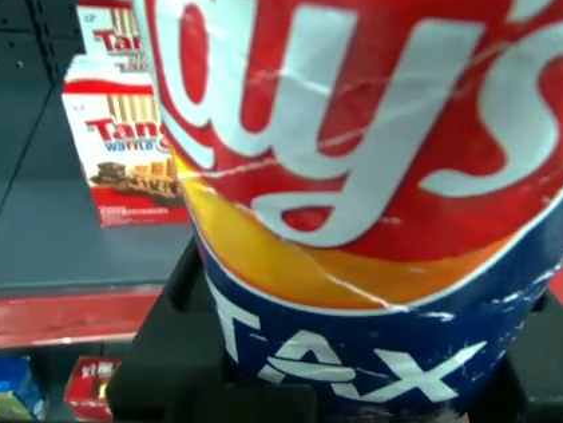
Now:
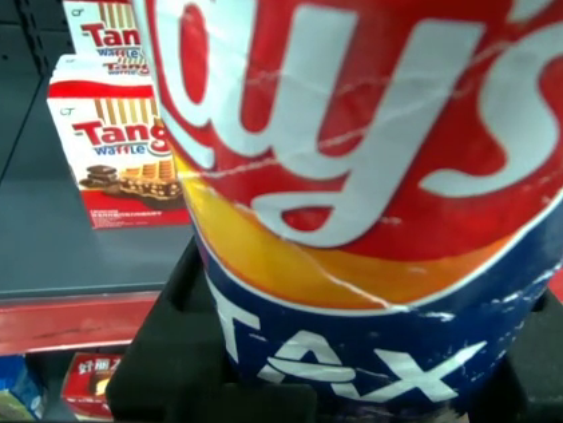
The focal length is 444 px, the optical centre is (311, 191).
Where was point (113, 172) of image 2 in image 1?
[122, 168]
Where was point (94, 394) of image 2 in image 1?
[96, 397]
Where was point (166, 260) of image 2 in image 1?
[171, 257]
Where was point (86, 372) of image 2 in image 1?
[89, 376]
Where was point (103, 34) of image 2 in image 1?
[114, 39]
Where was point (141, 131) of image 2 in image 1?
[150, 128]
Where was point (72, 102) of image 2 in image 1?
[86, 99]
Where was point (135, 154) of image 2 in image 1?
[144, 151]
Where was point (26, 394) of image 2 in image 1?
[29, 397]
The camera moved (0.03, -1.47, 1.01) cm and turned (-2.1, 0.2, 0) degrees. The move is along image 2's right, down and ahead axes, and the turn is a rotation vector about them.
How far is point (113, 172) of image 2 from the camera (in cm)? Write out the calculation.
In image 1: (122, 168)
Lens distortion: small
With the camera's turn undone = (122, 168) rotated by (2.1, -0.2, 0) degrees = (120, 152)
Disparity in y = 152 - 172 = -20 px
Pixels from centre = 152 - 191 = -39 px
Depth = (focal length · move down - pixels from centre · move ahead) / disparity = (444 · (-1.47) - (-39) · 1.01) / (-20) = (-652.68 - (-39.39)) / (-20) = -613.29 / (-20) = 30.7 cm
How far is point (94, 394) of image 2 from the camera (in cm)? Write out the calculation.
In image 1: (96, 397)
Lens distortion: small
With the camera's turn undone = (96, 397) rotated by (2.1, -0.2, 0) degrees = (98, 378)
Disparity in y = 378 - 394 = -16 px
Pixels from centre = 378 - 191 = 187 px
Depth = (focal length · move down - pixels from centre · move ahead) / disparity = (444 · (-1.47) - 187 · 1.01) / (-16) = (-652.68 - 188.87) / (-16) = -841.55 / (-16) = 52.6 cm
